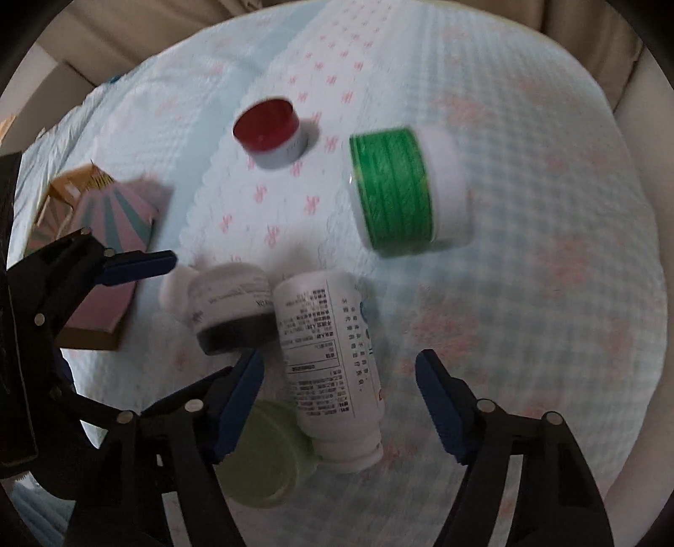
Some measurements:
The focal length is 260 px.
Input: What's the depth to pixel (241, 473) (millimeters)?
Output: 102 millimeters.
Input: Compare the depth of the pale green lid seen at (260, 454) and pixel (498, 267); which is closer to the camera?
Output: The pale green lid seen at (260, 454).
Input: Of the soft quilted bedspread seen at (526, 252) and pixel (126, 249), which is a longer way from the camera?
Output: Pixel (126, 249).
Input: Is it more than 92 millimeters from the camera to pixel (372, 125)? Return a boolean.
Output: True
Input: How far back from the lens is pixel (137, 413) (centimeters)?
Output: 16.5 centimeters.
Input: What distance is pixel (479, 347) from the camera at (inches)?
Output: 5.1 inches.
